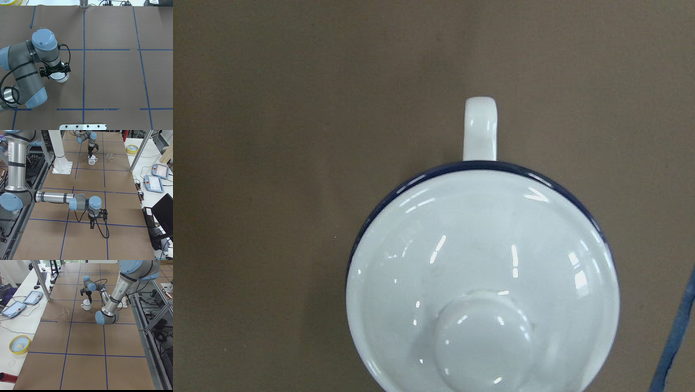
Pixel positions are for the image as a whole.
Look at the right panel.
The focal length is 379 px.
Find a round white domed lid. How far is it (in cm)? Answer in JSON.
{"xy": [483, 278], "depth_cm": 12.6}
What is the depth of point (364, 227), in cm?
14.6
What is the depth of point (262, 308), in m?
0.267
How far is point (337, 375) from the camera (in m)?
0.269
